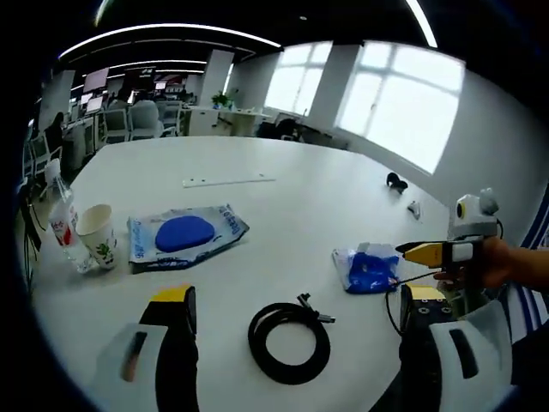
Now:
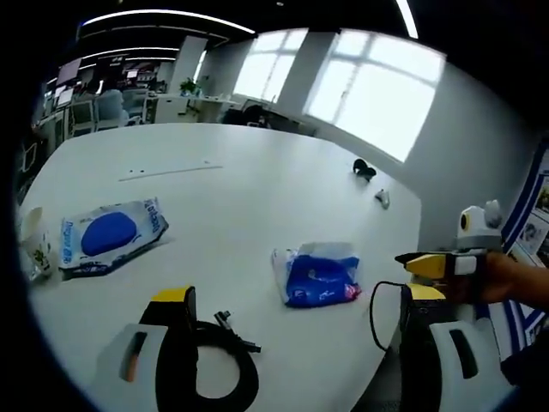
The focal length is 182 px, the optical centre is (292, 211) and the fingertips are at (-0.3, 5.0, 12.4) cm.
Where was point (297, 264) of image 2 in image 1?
[356, 259]
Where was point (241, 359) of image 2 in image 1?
[317, 331]
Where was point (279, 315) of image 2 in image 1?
[342, 298]
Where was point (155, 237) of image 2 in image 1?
[236, 237]
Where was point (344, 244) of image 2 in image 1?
[388, 245]
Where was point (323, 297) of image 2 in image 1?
[373, 286]
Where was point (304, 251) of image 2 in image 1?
[360, 249]
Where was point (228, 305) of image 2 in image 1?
[305, 290]
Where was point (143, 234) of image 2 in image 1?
[223, 235]
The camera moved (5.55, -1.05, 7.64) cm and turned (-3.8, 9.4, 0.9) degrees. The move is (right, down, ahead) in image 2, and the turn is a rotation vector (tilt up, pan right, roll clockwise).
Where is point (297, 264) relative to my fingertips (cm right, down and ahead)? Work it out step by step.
In image 1: (356, 259)
Lens distortion: too large to triangulate
Estimated depth ≈ 24.0 cm
Right of the camera = (x - centre x) * depth / focal length = (297 - 292) * 24.0 / 182 = 0.7 cm
Down from the camera = (y - centre y) * depth / focal length = (264 - 211) * 24.0 / 182 = 7.0 cm
Offset = (right, down, depth) - fingertips = (0.7, 7.0, 24.0) - (-0.3, 5.0, 12.4) = (1.0, 2.0, 11.6) cm
If I closed now, would that point be between the fingertips? no
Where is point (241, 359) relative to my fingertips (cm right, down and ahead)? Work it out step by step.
In image 1: (317, 331)
Lens distortion: too large to triangulate
Estimated depth ≈ 13.6 cm
Right of the camera ≈ -5.3 cm
Down from the camera ≈ 15.2 cm
Offset = (right, down, depth) - fingertips = (-5.3, 15.2, 13.6) - (-0.3, 5.0, 12.4) = (-5.0, 10.2, 1.2) cm
If I closed now, would that point be between the fingertips? no
